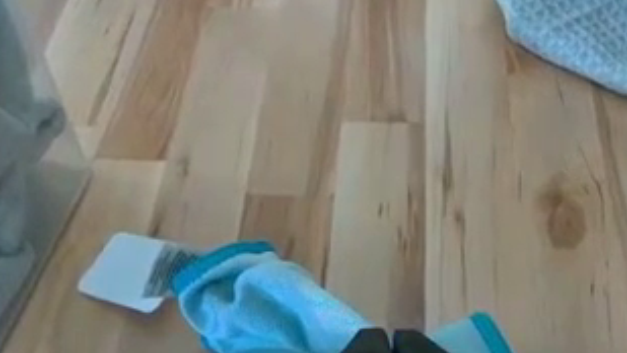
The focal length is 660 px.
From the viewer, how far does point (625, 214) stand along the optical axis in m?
0.305

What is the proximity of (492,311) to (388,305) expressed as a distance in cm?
4.5

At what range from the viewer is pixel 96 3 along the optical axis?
427 mm

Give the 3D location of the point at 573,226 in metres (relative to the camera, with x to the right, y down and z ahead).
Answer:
(0.122, 0.023, 0.303)

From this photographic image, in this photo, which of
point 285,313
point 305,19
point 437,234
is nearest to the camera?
point 285,313

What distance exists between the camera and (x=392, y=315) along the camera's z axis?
0.924ft

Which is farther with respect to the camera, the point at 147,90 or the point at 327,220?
the point at 147,90

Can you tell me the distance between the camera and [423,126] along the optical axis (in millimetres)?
347

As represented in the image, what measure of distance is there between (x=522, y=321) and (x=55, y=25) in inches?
12.69

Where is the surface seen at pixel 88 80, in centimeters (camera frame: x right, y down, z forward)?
(-12.8, -5.4, 38.6)

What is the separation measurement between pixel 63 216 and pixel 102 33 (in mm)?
139

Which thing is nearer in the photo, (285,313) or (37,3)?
(285,313)

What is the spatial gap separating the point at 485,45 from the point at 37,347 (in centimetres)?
28.2

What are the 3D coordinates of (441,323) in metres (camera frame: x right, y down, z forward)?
(0.055, 0.064, 0.277)

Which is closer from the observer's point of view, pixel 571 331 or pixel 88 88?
pixel 571 331

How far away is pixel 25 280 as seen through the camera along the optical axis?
0.296 m

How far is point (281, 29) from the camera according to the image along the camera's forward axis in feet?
1.313

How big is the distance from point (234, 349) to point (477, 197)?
0.146 meters

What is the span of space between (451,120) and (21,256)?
219mm

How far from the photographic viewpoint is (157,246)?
308 mm

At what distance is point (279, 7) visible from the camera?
0.413 metres

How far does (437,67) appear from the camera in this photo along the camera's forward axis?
372 millimetres

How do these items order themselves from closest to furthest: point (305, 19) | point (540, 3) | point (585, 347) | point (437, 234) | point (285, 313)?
point (285, 313), point (585, 347), point (437, 234), point (540, 3), point (305, 19)
